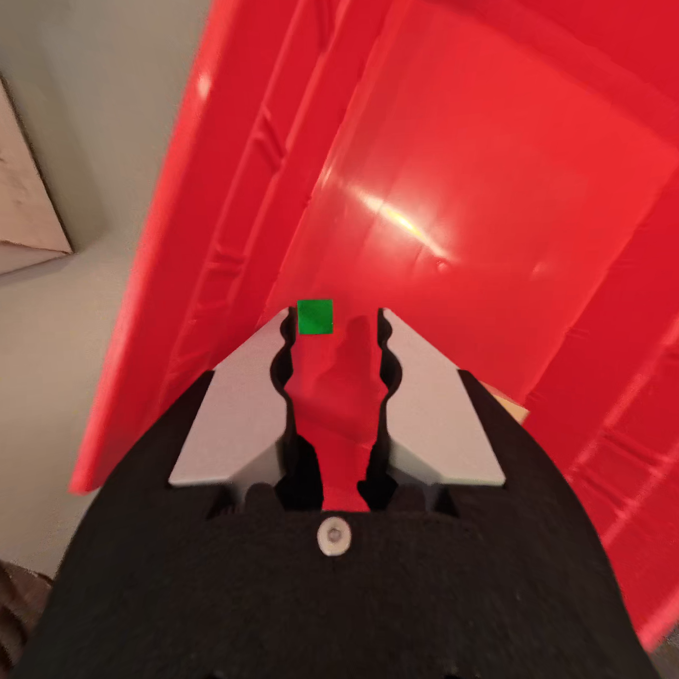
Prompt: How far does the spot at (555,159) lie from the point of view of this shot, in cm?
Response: 16.5cm.

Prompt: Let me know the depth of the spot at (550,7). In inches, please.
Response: 5.5in.

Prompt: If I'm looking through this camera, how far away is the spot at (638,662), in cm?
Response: 4.0cm.

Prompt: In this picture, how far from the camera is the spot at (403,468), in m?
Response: 0.069m.

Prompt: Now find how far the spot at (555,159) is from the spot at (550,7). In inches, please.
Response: 2.7in.

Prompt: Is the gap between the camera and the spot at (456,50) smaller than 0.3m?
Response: Yes.

